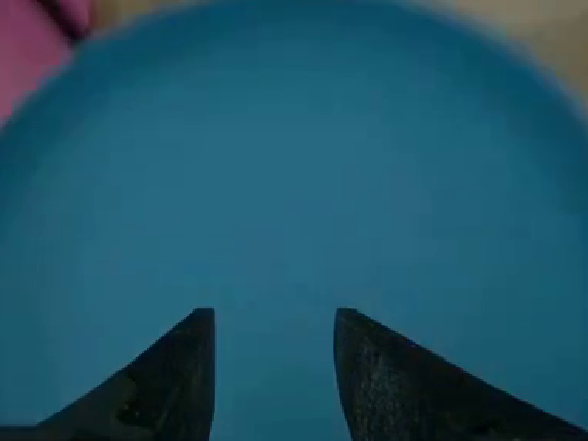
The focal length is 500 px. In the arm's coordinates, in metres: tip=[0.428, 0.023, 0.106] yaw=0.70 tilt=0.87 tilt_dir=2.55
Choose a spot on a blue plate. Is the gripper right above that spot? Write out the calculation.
Blue plate: pixel (359, 167)
Going straight down, the gripper lands at: (326, 386)
Gap right in the picture ~ 0.020 m
Gap up in the picture ~ 0.073 m
Picture right, in the arm's axes = (cos(yaw), sin(yaw)) = (cos(0.70), sin(0.70)) = (0.765, 0.644)
Picture up, in the arm's axes = (-sin(yaw), cos(yaw)) = (-0.644, 0.765)
Move = gap right * picture right + gap up * picture up = 0.020 * (0.765, 0.644) + 0.073 * (-0.644, 0.765) = (-0.032, 0.069) m
New position = tip + move = (0.428, 0.023) + (-0.032, 0.069) = (0.396, 0.092) m
Distance to move = sqrt((-0.032)**2 + 0.069**2) = 0.076 m
Lined up (within 0.02 m)? 0.076 >= 0.02, so no
